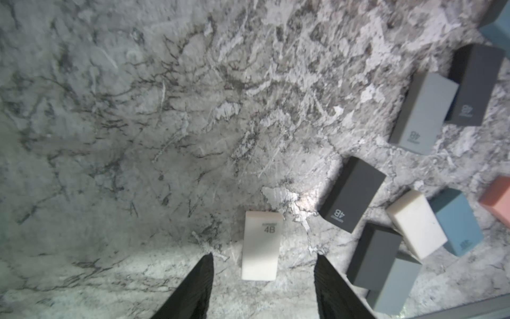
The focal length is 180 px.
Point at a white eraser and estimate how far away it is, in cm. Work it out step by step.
Pixel: (260, 246)
Endpoints: (258, 280), (265, 211)
Span in the image = sqrt((265 - 258)^2 + (280 - 211)^2) = 69 px
Actual span ≈ 4.6 cm
Depth = focal length * actual span / span in the image = 180 * 4.6 / 69 = 12.0 cm
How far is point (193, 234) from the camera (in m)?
0.122
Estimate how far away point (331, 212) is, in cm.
11.8
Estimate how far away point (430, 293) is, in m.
0.150
